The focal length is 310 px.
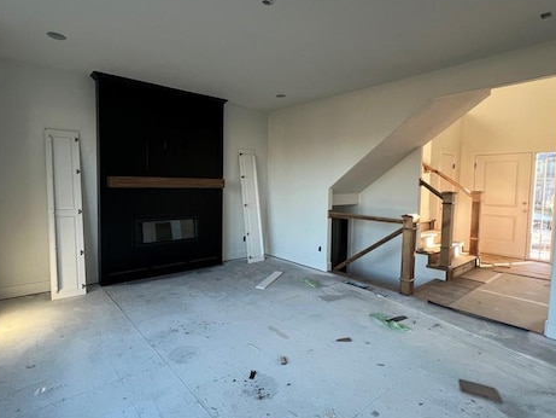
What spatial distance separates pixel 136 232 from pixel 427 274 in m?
4.51

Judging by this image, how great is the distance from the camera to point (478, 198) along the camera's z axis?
245 inches

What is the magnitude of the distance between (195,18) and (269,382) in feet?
9.38

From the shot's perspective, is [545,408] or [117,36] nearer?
[545,408]

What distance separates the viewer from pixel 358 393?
2.16 m

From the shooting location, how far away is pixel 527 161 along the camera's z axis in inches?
254

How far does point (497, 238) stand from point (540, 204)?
97 cm

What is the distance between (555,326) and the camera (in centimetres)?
309

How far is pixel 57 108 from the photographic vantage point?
12.1ft

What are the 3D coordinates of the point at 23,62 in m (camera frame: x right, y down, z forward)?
(-2.97, -1.70, 3.41)

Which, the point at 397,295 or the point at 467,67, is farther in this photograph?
the point at 397,295

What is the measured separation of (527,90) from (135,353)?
7.91m

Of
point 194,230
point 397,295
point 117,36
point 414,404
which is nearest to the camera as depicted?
point 414,404

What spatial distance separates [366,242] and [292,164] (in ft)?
6.23

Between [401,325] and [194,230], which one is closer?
[401,325]

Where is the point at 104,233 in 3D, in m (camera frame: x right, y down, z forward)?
(-2.28, 0.32, 3.95)

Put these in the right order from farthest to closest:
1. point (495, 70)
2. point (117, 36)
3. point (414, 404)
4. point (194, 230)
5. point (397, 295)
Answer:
1. point (194, 230)
2. point (397, 295)
3. point (495, 70)
4. point (117, 36)
5. point (414, 404)

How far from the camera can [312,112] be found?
521cm

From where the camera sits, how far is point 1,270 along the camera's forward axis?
341 centimetres

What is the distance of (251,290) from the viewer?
4053mm

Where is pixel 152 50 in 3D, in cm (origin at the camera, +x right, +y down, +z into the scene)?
(-130, -163, 311)

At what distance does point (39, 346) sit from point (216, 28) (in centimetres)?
308

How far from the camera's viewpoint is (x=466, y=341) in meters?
2.95
